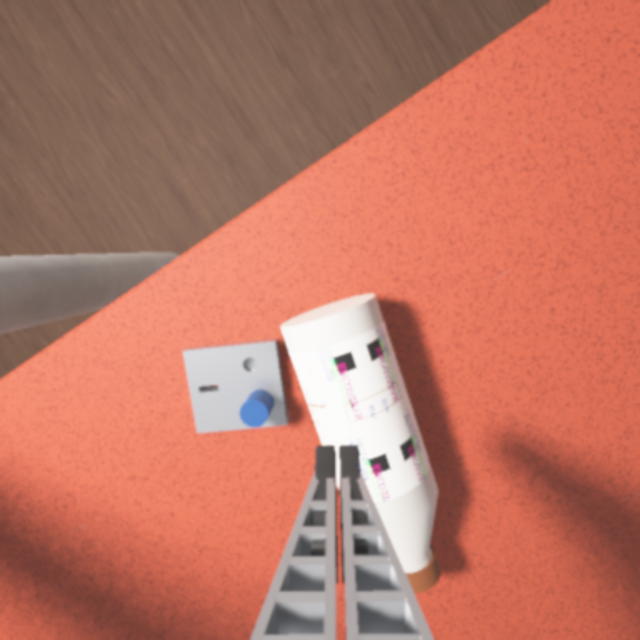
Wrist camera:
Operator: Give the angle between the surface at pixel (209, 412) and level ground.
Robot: 0 degrees
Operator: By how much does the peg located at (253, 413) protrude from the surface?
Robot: 2.0 cm
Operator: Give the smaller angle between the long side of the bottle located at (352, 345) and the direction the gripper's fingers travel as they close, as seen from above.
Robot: 73 degrees
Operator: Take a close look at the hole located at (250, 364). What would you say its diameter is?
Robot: 1.0 cm
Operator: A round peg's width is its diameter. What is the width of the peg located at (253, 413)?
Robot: 1.8 cm
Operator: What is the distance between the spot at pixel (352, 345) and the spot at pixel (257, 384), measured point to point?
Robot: 8.5 cm
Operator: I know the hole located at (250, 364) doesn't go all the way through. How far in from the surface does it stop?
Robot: 0.6 cm
